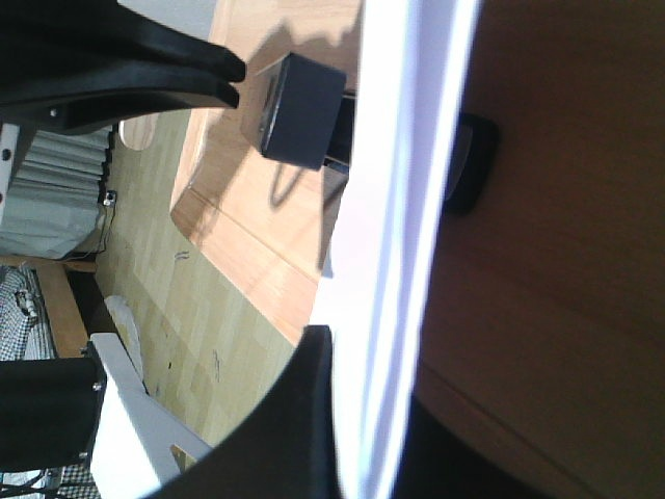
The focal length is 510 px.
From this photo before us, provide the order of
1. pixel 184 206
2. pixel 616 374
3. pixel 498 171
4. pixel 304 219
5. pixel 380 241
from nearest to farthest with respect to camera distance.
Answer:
pixel 380 241 → pixel 616 374 → pixel 498 171 → pixel 304 219 → pixel 184 206

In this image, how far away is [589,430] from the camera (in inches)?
5.79

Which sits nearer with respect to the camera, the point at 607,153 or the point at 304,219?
the point at 607,153

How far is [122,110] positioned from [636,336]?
17.5 cm

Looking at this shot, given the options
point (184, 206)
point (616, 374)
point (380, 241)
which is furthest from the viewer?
point (184, 206)

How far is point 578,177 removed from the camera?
0.16 metres

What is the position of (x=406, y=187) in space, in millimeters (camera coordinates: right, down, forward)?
(10, -6, 73)

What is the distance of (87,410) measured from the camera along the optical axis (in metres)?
0.46

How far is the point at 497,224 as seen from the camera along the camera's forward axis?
178 mm

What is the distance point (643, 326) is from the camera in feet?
0.46

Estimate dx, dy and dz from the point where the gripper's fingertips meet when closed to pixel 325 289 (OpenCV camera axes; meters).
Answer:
(-0.004, -0.004, 0.114)

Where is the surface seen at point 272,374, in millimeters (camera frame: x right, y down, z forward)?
(-184, 428, 1539)

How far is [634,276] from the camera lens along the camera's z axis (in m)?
0.14

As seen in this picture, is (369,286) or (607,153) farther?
(607,153)

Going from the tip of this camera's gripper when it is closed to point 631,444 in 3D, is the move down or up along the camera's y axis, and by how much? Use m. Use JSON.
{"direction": "down", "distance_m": 0.027}

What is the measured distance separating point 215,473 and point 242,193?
0.951ft

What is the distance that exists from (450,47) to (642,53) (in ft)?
0.35

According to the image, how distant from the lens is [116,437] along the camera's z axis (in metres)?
0.44

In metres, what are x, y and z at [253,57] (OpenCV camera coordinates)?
(-0.058, -0.124, 0.365)

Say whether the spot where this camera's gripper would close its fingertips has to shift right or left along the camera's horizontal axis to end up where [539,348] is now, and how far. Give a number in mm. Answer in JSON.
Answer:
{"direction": "right", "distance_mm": 64}

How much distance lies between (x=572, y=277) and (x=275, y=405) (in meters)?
0.11

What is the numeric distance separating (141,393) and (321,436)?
1.411ft

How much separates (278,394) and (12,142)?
14.7 centimetres

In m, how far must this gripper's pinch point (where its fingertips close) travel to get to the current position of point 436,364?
0.09

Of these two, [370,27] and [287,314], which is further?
[287,314]

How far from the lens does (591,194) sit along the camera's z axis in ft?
0.50

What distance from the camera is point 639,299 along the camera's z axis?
14.1 cm
